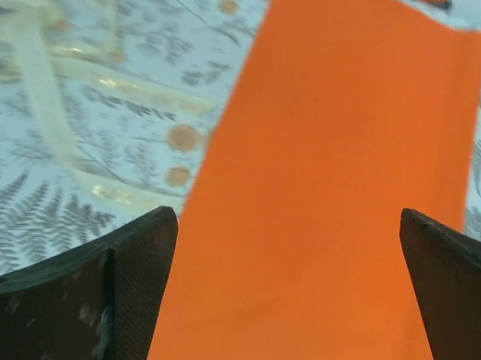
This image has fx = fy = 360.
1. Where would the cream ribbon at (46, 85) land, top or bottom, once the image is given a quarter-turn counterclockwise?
bottom
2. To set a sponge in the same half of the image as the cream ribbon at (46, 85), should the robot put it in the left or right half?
left
